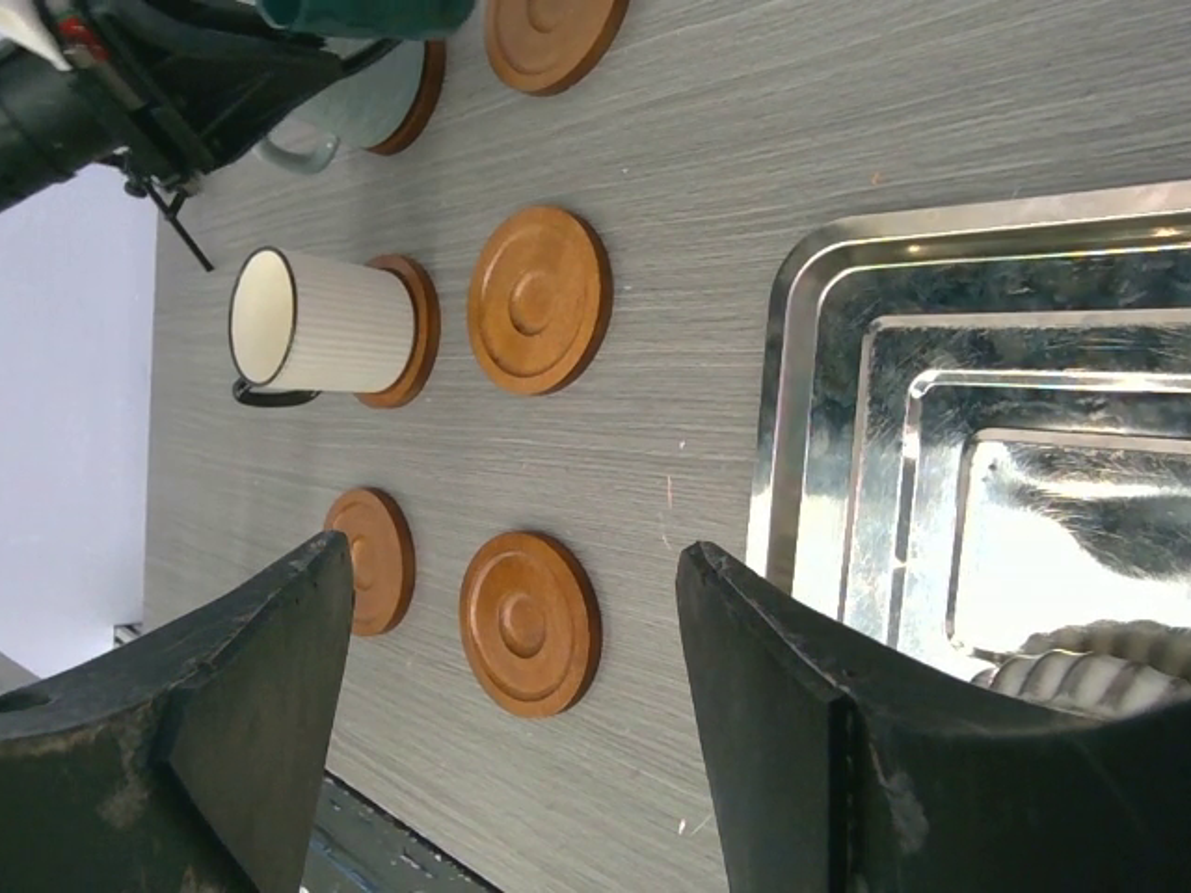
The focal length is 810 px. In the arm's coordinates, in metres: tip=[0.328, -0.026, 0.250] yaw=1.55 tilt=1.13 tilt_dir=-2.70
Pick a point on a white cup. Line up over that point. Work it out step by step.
White cup: at (317, 311)
Where the gripper would land: (929, 529)
Offset right in the picture ≈ -0.318 m
Offset up in the picture ≈ 0.128 m
Picture right, in the arm's axes = (cos(yaw), sin(yaw)) = (cos(1.55), sin(1.55)) = (0.021, 1.000)
Picture up, in the arm's axes = (-sin(yaw), cos(yaw)) = (-1.000, 0.021)
Move = offset right × picture right + offset up × picture up = -0.318 × (0.021, 1.000) + 0.128 × (-1.000, 0.021) = (-0.135, -0.315) m
New position = tip + move = (0.328, -0.026) + (-0.135, -0.315) = (0.193, -0.341) m
Distance to move = √((-0.135)² + (-0.315)²) = 0.343 m
Lined up before moving (within 0.02 m)? 0.343 ≥ 0.02, so no
